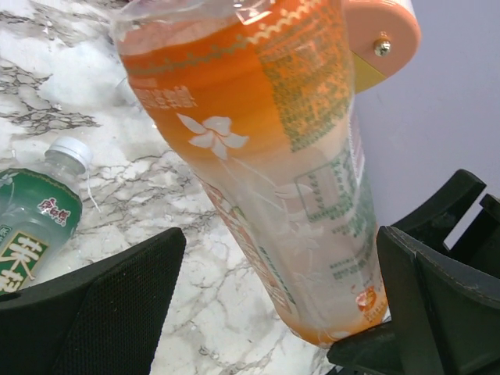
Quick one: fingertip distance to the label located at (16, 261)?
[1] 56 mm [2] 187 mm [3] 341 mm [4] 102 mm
[2]
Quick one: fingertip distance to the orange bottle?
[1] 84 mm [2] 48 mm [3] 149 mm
[1]
